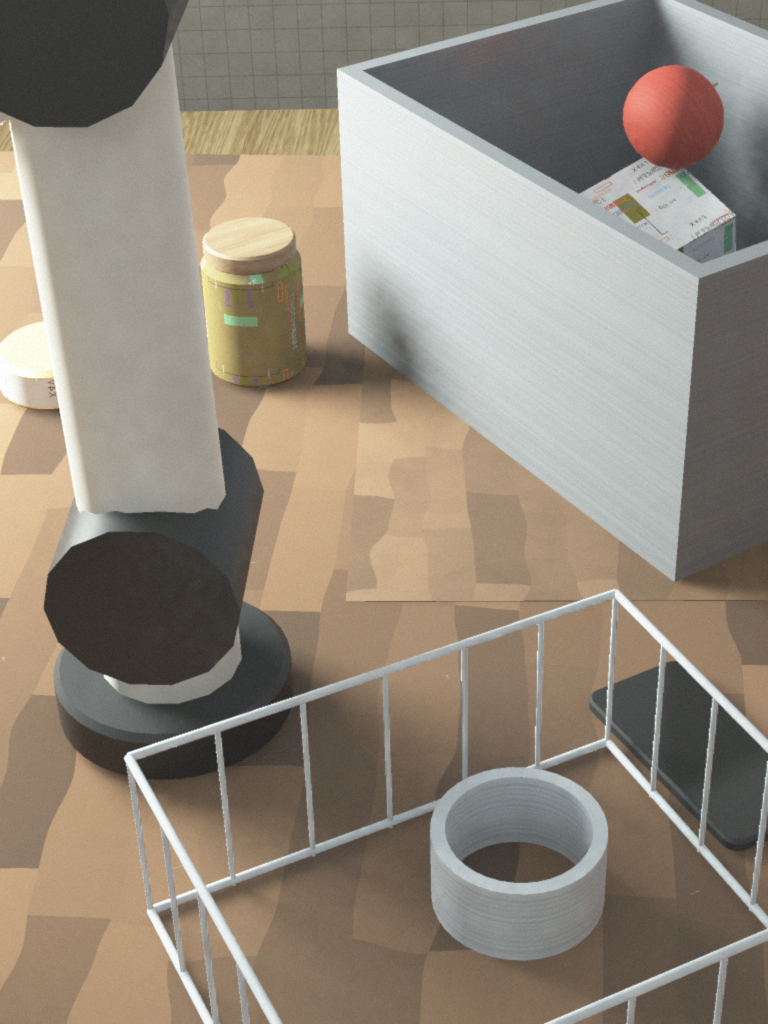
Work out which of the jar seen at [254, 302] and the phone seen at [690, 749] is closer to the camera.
phone
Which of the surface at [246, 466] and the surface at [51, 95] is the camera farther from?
surface at [246, 466]
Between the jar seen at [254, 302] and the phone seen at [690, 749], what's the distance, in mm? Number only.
500
